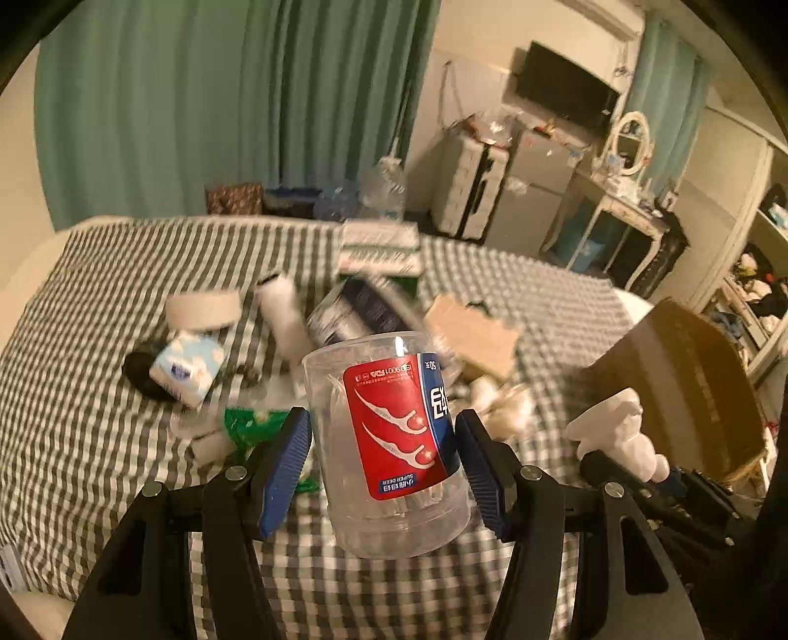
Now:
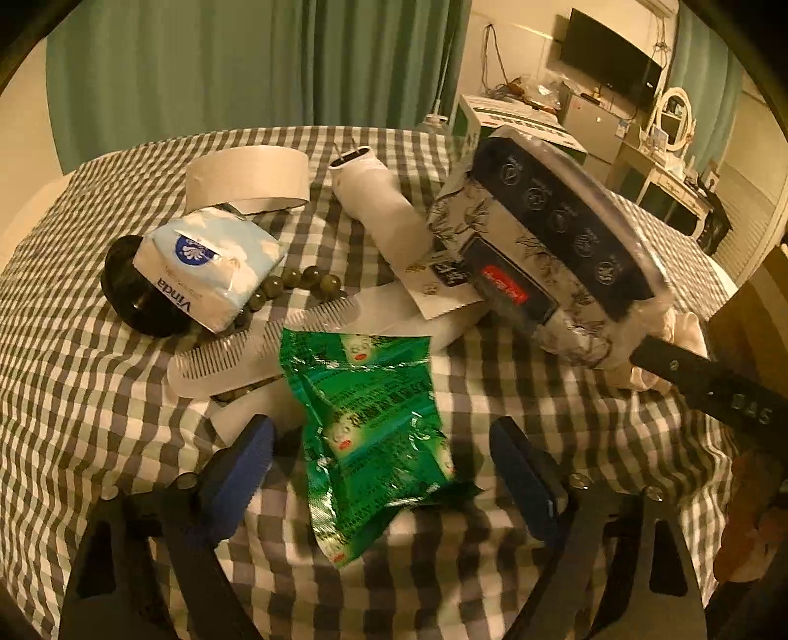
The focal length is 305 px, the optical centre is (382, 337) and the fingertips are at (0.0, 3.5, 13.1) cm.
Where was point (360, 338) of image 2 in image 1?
[263, 412]
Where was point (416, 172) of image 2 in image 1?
[323, 271]
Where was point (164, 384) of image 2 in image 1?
[168, 430]
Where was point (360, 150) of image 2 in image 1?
[275, 274]
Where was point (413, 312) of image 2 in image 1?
[293, 395]
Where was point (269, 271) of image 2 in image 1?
[219, 370]
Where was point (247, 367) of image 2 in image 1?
[210, 422]
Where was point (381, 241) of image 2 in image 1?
[282, 347]
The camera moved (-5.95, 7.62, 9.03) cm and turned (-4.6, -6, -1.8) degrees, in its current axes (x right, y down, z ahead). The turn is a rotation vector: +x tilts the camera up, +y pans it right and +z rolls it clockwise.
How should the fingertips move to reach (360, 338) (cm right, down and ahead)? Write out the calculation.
Same point in image 1: (263, 412)
Lens distortion: too large to triangulate
Depth by eye ~ 11.7 cm
Right of the camera = (x - centre x) * depth / focal length = (360 - 382) * 11.7 / 305 = -0.8 cm
Down from the camera = (y - centre y) * depth / focal length = (338 - 337) * 11.7 / 305 = 0.0 cm
Offset = (right, down, depth) - fingertips = (-0.8, 0.0, 11.7) - (0.0, 3.5, 13.1) = (-0.8, -3.5, -1.4) cm
If I closed now, would that point be between the fingertips? no
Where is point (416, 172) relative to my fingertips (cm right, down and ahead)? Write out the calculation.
Same point in image 1: (323, 271)
Lens distortion: too large to triangulate
Depth by eye ~ 24.7 cm
Right of the camera ~ 3.1 cm
Down from the camera ~ -15.1 cm
Offset = (right, down, depth) - fingertips = (3.1, -15.1, 24.7) - (0.0, 3.5, 13.1) = (3.1, -18.6, 11.6) cm
If I closed now, would that point be between the fingertips? no
